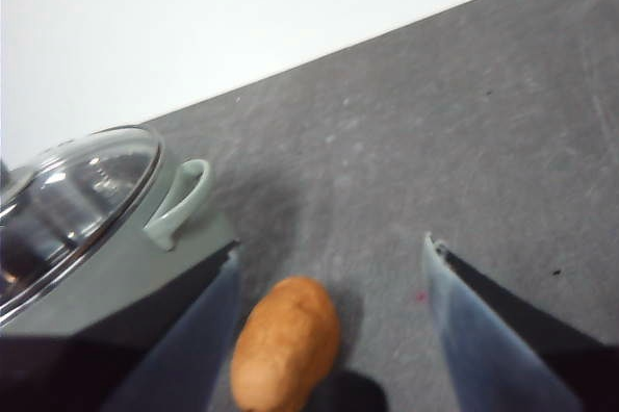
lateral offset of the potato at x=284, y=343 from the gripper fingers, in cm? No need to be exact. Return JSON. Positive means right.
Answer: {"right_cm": -3}
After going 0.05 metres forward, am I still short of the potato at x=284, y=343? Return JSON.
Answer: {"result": true}
